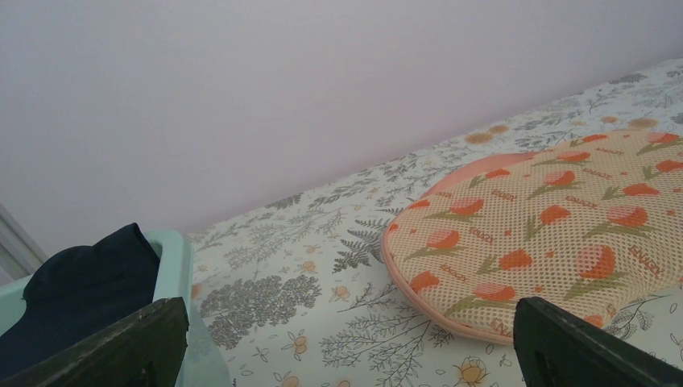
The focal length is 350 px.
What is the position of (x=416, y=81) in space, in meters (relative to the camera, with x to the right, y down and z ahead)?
(0.107, -0.160, 0.506)

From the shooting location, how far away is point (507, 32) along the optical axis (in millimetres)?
510

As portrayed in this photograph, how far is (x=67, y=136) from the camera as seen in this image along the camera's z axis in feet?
1.345

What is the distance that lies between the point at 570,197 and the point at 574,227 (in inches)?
1.40

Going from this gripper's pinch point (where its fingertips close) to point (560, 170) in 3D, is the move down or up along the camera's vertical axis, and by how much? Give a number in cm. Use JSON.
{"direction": "up", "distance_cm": 5.4}

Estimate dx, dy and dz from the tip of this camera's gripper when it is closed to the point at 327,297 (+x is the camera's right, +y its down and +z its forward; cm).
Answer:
(-1.6, 6.4, 23.4)

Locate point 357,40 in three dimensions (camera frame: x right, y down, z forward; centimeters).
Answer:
(1.9, -19.8, 45.4)

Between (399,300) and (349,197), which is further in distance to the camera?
(349,197)

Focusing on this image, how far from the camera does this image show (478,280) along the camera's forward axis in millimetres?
247

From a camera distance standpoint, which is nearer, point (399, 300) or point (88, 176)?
point (399, 300)

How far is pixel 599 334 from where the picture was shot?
0.069 m

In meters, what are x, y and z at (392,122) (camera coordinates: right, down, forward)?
(0.075, -0.105, 0.526)

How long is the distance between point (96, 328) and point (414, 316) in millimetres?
217

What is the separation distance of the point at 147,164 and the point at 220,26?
0.198 metres

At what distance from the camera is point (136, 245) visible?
0.188m

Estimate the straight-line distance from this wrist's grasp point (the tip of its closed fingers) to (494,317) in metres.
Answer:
0.155

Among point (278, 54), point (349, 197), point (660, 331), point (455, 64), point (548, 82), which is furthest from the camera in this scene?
point (548, 82)

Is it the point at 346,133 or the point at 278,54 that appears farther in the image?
the point at 346,133

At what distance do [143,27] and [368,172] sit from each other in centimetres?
33.2

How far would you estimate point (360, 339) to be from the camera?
280mm

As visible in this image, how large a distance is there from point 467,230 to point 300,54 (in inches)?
11.86

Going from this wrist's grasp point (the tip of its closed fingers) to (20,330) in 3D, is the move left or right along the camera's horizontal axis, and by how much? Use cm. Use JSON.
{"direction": "left", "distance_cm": 16.9}

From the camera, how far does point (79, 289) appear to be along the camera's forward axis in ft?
0.607

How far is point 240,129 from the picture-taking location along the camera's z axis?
464 millimetres

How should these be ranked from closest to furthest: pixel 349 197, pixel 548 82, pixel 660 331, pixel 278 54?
pixel 660 331 → pixel 278 54 → pixel 349 197 → pixel 548 82

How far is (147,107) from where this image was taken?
1.378 feet

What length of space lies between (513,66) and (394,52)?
207 mm
